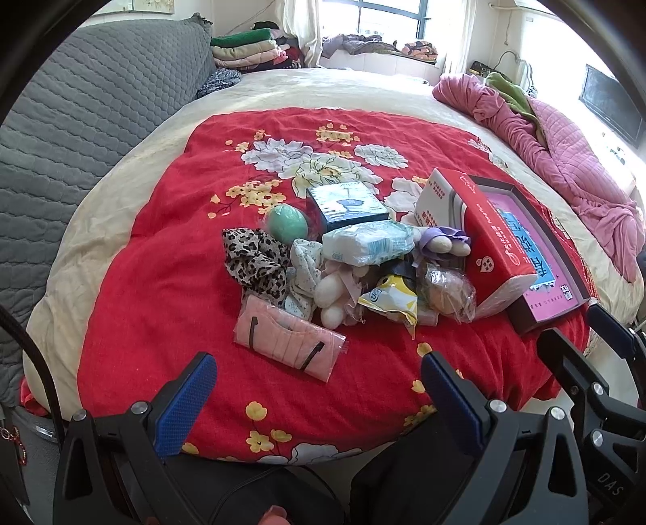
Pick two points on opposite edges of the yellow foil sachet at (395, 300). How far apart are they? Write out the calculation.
Physical span ~ 3.4 cm
Edges: (386, 316), (405, 284)
Span in pixels = sqrt((405 - 386)**2 + (316 - 284)**2) = 37 px
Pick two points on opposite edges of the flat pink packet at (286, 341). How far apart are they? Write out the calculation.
Physical span ~ 4.3 cm
Edges: (277, 362), (297, 317)
Span in pixels = sqrt((297 - 277)**2 + (362 - 317)**2) = 49 px
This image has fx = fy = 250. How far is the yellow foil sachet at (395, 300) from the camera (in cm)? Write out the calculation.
Distance = focal length * physical span / span in pixels = 250 * 3.4 / 37 = 23.0 cm
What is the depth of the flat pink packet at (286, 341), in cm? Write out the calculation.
Distance = focal length * physical span / span in pixels = 250 * 4.3 / 49 = 21.9 cm
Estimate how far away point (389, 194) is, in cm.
37.0
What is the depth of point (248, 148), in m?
0.458
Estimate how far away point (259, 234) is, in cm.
23.8
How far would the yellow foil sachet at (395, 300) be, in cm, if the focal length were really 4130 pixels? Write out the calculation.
Distance = focal length * physical span / span in pixels = 4130 * 3.4 / 37 = 379.5 cm
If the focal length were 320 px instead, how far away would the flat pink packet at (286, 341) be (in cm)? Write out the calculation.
Distance = focal length * physical span / span in pixels = 320 * 4.3 / 49 = 28.1 cm
